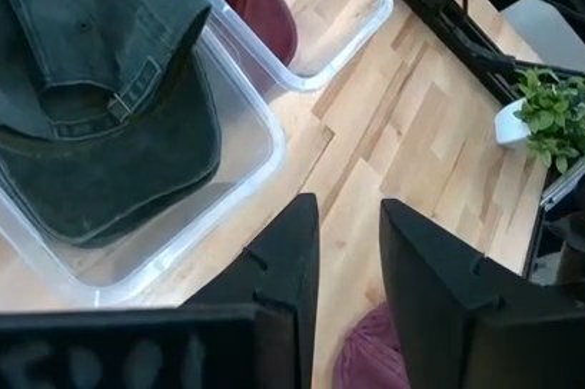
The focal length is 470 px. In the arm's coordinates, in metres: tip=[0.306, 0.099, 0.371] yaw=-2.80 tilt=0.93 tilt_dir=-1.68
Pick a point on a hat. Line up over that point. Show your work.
Hat: pixel (53, 29)
Going straight down, the gripper lands at: (112, 321)
Error right in the picture ≈ -0.092 m
Error up in the picture ≈ 0.174 m
Picture right, in the arm's axes = (cos(yaw), sin(yaw)) = (cos(-2.80), sin(-2.80)) = (-0.942, -0.335)
Picture up, in the arm's axes = (-sin(yaw), cos(yaw)) = (0.335, -0.942)
Move = error right × picture right + error up × picture up = -0.092 × (-0.942, -0.335) + 0.174 × (0.335, -0.942) = (0.145, -0.133) m
Target = tip + move = (0.306, 0.099) + (0.145, -0.133) = (0.451, -0.034) m
Distance to move = √(0.145² + (-0.133)²) = 0.197 m
Lined up before the move (within 0.02 m)? 0.197 ≥ 0.02, so no
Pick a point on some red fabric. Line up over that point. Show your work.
Red fabric: pixel (371, 362)
Going straight down, the gripper lands at: (112, 321)
Error right in the picture ≈ 0.258 m
Error up in the picture ≈ -0.030 m
Picture right, in the arm's axes = (cos(yaw), sin(yaw)) = (cos(-2.80), sin(-2.80)) = (-0.942, -0.335)
Picture up, in the arm's axes = (-sin(yaw), cos(yaw)) = (0.335, -0.942)
Move = error right × picture right + error up × picture up = 0.258 × (-0.942, -0.335) + (-0.030) × (0.335, -0.942) = (-0.253, -0.058) m
Target = tip + move = (0.306, 0.099) + (-0.253, -0.058) = (0.053, 0.041) m
Distance to move = √((-0.253)² + (-0.058)²) = 0.260 m
Lined up before the move (within 0.02 m)? 0.260 ≥ 0.02, so no
